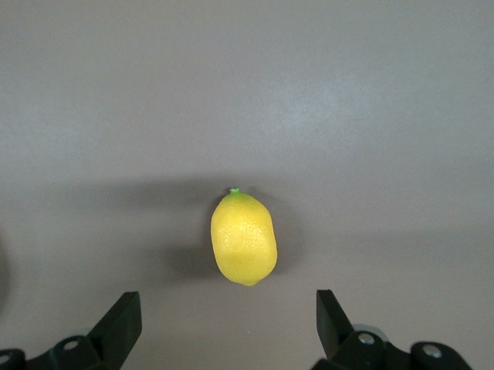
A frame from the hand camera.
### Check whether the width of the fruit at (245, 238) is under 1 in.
No.

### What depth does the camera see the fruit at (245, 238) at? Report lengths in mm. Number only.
253

